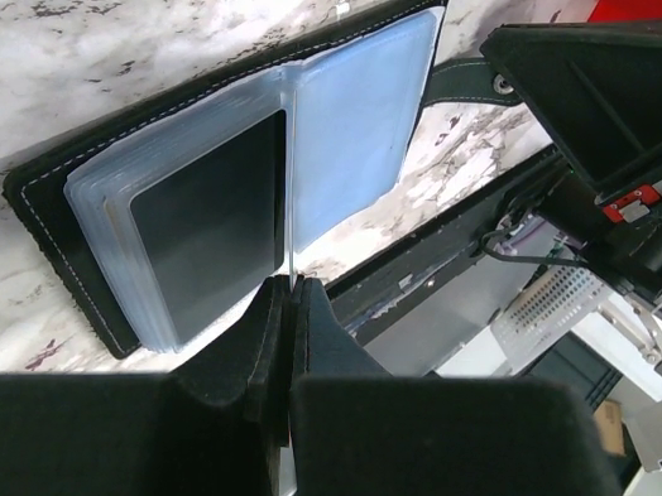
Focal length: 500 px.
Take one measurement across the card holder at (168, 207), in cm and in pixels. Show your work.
Physical size ~ 14.9 cm
Edges: (64, 279), (427, 78)
Size in the image = sqrt((427 - 64)**2 + (279 - 78)**2) = 415 px
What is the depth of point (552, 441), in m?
0.031
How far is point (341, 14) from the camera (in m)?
0.158
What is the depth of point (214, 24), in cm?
12.9
